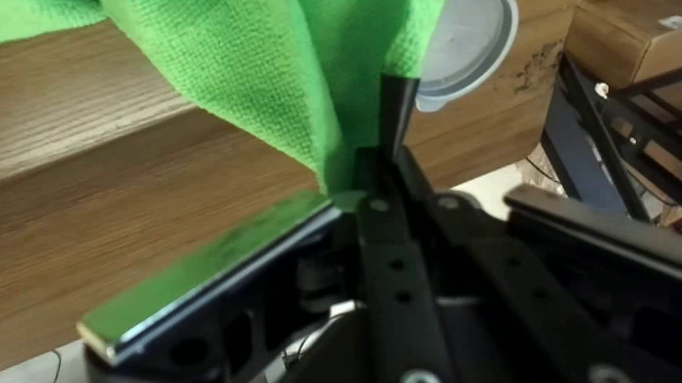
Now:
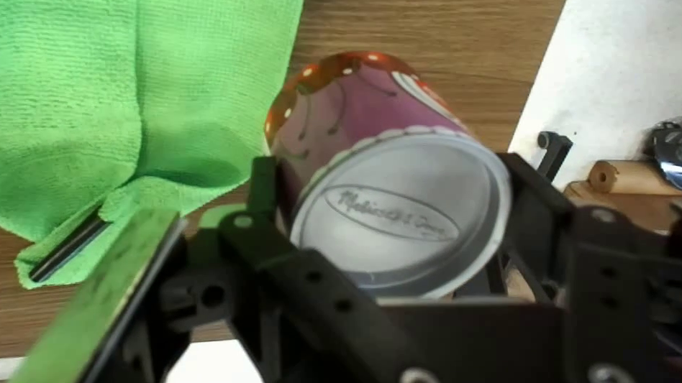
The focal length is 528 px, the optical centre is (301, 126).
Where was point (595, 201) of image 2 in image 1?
[597, 10]
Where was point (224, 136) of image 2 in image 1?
hidden
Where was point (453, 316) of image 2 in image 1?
on the gripper
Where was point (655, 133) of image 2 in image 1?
out of view
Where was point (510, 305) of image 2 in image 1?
on the gripper
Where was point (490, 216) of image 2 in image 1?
moved
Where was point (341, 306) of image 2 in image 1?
on the gripper
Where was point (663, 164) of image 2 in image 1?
out of view
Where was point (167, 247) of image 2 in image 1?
on the gripper
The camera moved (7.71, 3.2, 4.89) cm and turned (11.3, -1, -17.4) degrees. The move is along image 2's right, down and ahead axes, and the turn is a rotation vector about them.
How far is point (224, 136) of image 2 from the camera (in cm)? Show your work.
In image 1: hidden, so can't triangulate
Estimated depth ≈ 25.6 cm
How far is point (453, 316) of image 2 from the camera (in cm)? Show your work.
In image 1: it moves with the camera, so can't triangulate
Estimated depth ≈ 9.2 cm
